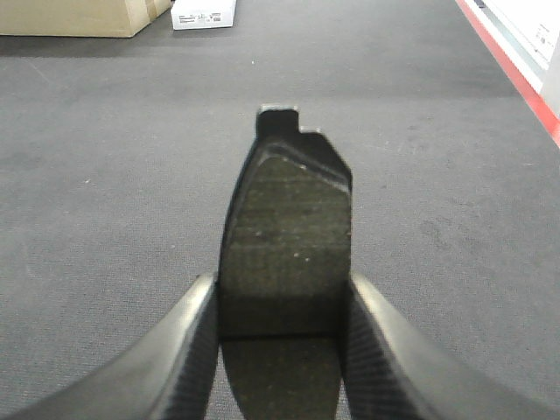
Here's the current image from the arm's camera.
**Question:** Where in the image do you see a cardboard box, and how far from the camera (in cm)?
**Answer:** (78,13), 97 cm

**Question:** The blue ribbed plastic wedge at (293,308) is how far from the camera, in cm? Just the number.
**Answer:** no blue ribbed plastic wedge in this image

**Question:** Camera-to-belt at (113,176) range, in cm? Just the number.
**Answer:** 56

